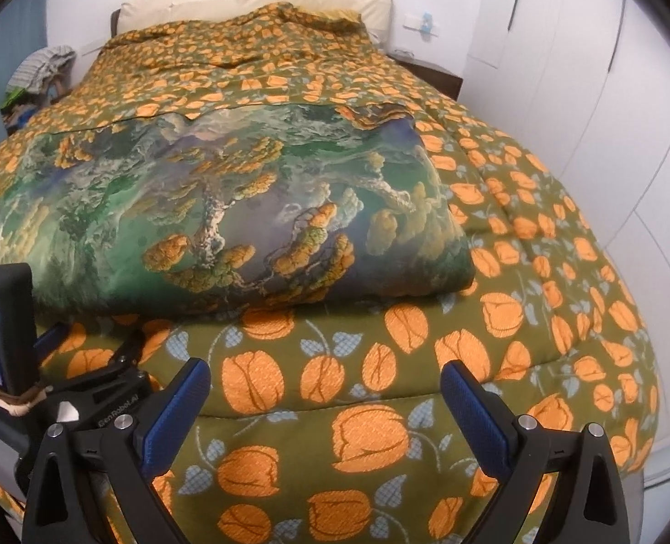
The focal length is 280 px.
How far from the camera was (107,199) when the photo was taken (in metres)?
0.170

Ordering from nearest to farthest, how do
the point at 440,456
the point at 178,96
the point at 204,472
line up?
the point at 204,472 < the point at 440,456 < the point at 178,96

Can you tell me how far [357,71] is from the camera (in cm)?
73.7

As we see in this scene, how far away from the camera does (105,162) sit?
20.0 cm

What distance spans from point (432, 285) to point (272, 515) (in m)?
0.186

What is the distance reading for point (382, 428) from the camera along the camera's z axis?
16.0cm

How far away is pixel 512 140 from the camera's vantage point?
45.3 centimetres

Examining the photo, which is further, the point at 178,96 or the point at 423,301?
the point at 178,96

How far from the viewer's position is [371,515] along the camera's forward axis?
0.383ft

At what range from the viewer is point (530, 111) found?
1049 mm

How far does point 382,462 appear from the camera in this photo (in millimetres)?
144

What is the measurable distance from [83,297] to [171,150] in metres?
0.150

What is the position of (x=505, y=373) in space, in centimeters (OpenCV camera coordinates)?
(14.5, 8.4, 19.5)

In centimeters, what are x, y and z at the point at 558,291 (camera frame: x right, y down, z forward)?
(25.8, 1.9, 24.8)

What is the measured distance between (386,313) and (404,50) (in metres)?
2.023

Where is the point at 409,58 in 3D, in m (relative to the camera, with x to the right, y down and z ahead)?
(0.507, -1.420, 1.417)

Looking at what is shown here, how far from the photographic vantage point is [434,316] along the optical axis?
0.699ft

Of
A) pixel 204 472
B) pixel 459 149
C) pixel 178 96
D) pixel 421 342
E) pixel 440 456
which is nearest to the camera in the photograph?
pixel 204 472

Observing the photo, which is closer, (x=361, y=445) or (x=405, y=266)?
(x=361, y=445)

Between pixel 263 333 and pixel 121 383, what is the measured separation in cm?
10.4

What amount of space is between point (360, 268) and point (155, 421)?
14.1 centimetres

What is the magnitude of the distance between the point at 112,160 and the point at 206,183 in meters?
0.139
